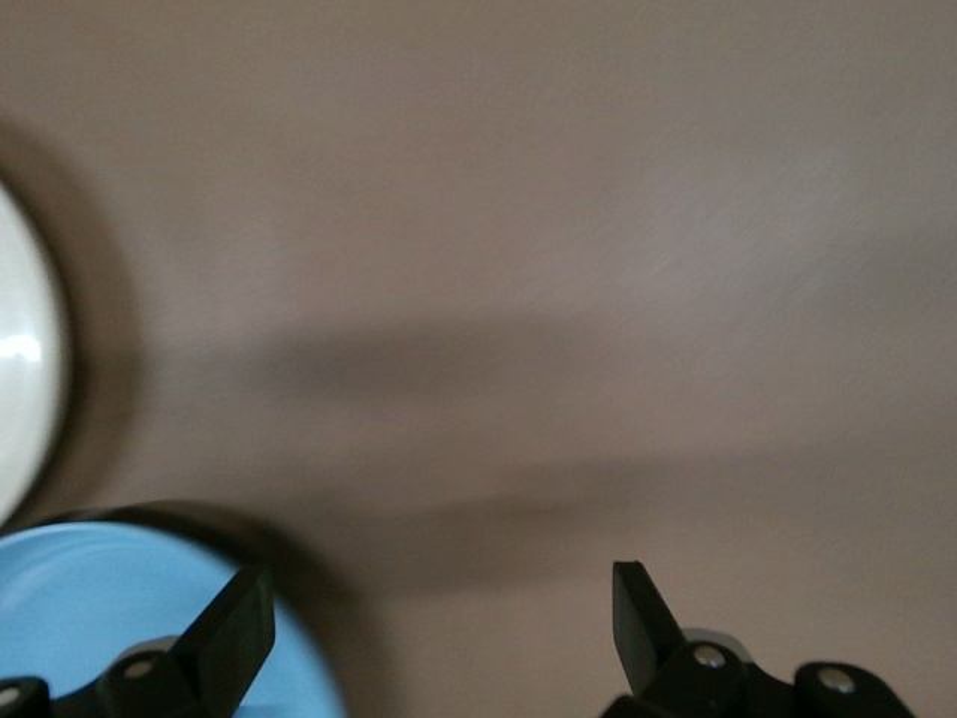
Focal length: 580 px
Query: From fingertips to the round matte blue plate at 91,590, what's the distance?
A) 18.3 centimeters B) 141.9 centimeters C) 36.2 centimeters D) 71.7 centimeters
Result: A
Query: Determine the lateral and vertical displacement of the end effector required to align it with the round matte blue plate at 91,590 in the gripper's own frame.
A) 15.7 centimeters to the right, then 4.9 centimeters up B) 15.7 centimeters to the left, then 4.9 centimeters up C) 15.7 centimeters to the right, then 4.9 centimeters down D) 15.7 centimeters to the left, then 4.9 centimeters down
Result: D
